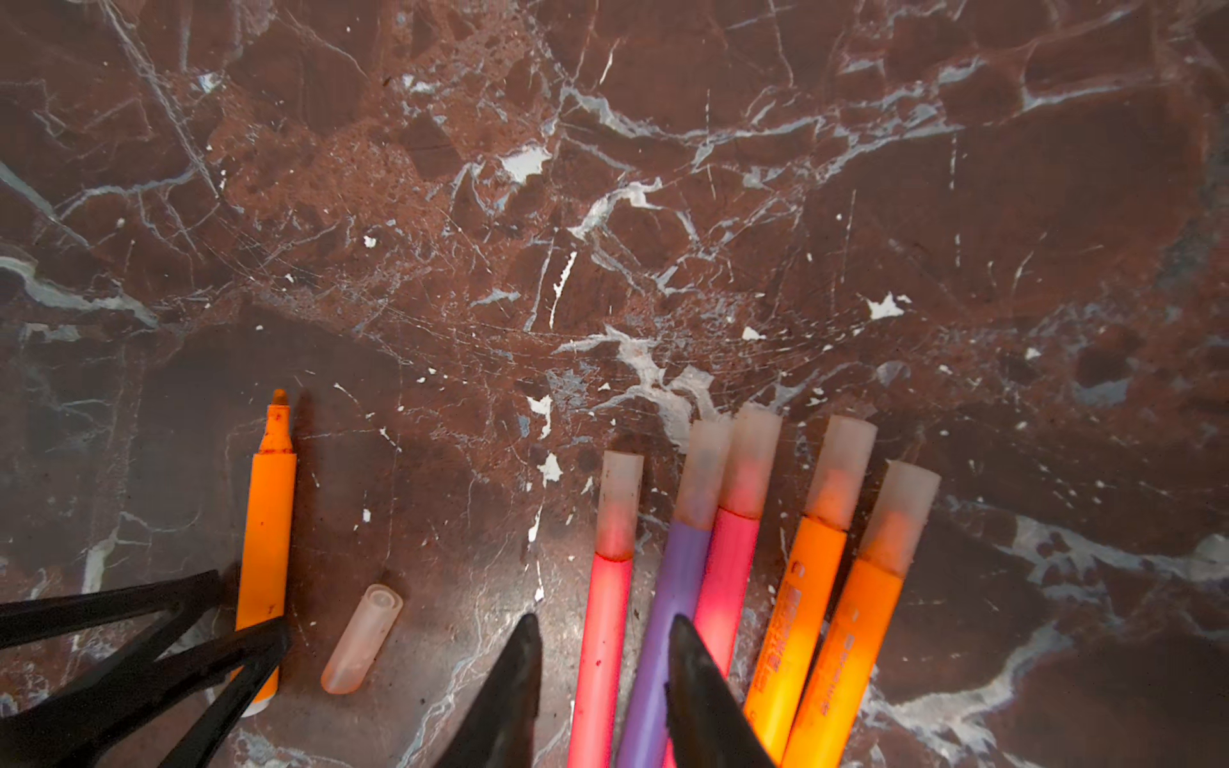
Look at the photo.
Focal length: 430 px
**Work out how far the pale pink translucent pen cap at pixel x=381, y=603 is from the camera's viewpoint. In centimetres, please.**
Around 17.2 cm

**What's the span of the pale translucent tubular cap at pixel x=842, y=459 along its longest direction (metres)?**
Around 0.036 m

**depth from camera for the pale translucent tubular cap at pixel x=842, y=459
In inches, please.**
Around 6.0 in

